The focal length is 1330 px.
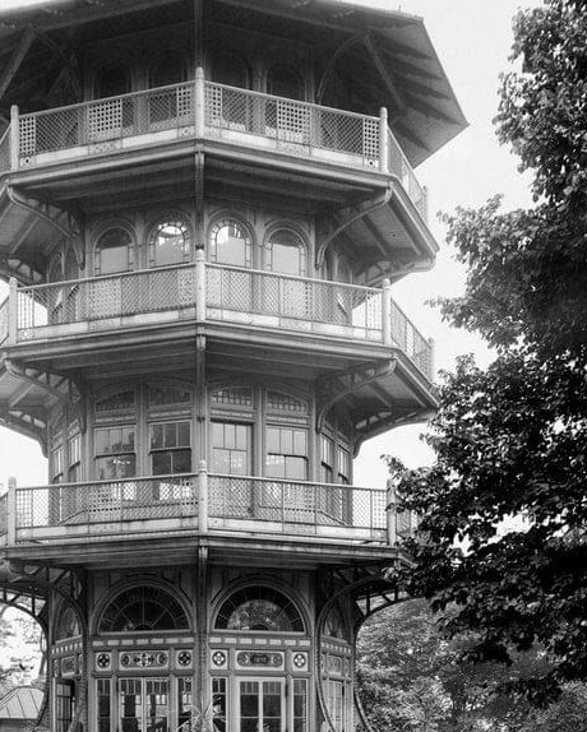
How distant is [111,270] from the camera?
27.2m

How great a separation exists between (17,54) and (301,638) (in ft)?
43.9

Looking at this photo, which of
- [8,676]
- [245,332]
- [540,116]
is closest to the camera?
[540,116]

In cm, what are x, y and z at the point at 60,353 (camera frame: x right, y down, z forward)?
(-451, -24, 2545)

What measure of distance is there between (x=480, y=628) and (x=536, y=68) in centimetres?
648

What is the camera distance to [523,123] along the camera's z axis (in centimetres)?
1531

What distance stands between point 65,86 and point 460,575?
16.9 metres

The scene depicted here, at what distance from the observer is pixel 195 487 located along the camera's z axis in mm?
24268

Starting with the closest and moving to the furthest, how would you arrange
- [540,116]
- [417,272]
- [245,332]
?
[540,116] → [245,332] → [417,272]

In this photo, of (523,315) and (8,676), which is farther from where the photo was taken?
(8,676)

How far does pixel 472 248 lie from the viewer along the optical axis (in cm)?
1533

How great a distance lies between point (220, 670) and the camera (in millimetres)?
24809

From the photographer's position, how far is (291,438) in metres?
26.8

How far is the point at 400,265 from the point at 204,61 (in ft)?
22.7

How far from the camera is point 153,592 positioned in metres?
25.6

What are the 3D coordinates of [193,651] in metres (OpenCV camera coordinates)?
(-1.88, 5.35, 24.75)

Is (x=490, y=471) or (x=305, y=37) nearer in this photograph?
(x=490, y=471)

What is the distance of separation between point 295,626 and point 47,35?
12992 mm

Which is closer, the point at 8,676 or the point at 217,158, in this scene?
the point at 217,158

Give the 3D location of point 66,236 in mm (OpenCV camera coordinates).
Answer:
(-4824, -2761, 28052)

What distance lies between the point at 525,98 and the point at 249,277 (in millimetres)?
11010

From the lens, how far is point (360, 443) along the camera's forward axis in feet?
104

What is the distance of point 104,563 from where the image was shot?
24923mm
